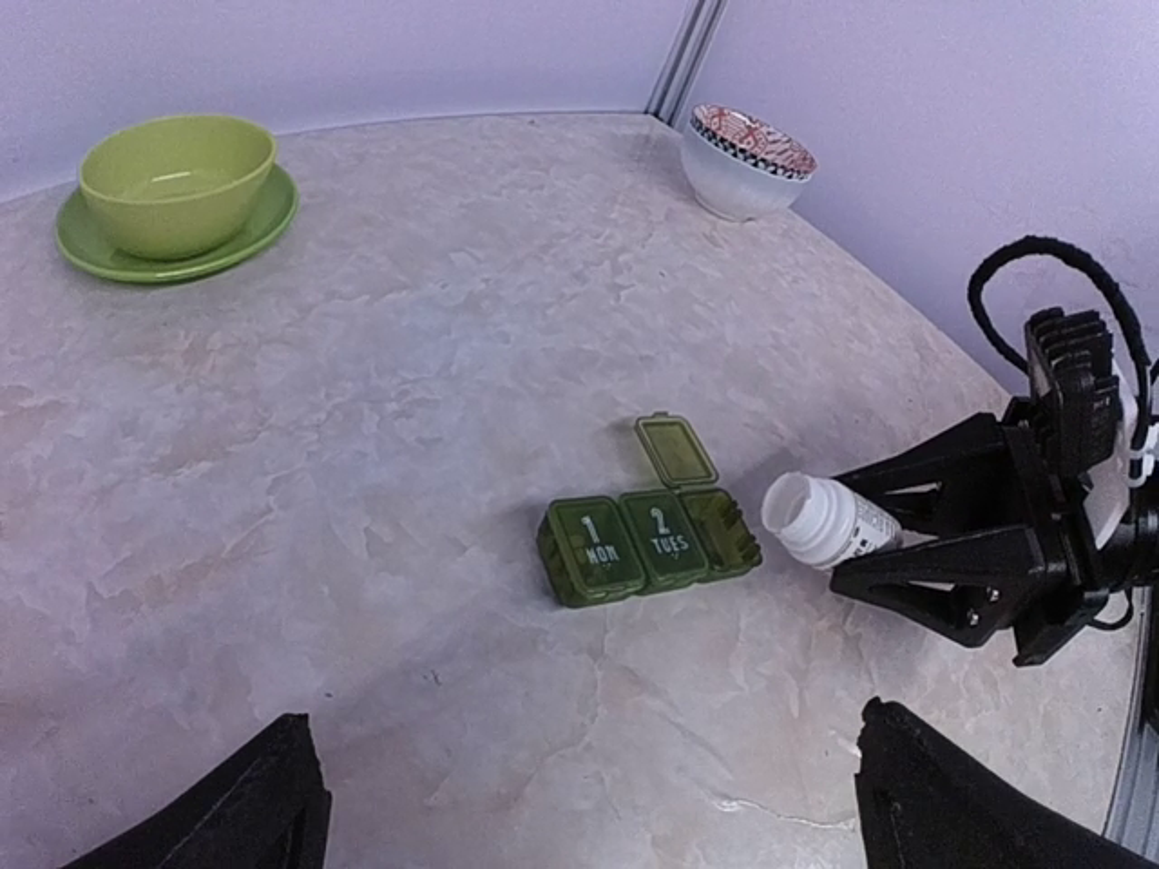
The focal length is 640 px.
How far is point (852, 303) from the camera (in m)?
0.50
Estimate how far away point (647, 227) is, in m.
0.47
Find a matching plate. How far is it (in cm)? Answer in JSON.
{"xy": [82, 243], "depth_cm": 26.6}
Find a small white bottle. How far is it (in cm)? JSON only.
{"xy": [826, 525], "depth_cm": 21.8}
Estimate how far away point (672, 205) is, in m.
0.51
